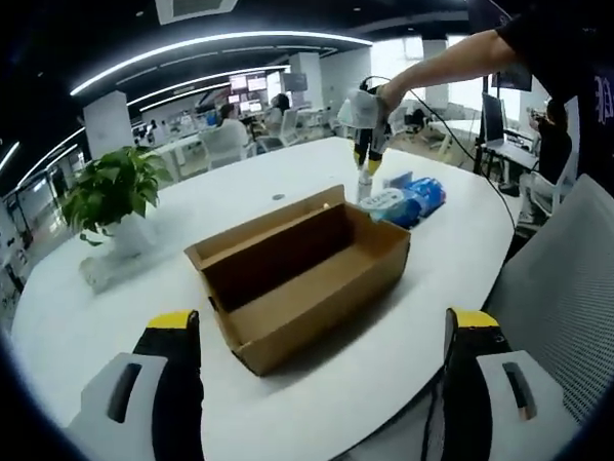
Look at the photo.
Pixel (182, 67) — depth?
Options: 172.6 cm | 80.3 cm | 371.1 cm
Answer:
371.1 cm
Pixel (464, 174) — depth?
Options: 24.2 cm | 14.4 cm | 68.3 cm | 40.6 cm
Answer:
68.3 cm
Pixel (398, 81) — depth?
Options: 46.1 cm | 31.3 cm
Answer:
31.3 cm
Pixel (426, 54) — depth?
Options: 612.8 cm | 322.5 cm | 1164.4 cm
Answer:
322.5 cm
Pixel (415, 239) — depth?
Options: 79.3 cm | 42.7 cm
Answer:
42.7 cm
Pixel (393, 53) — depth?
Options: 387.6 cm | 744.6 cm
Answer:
387.6 cm
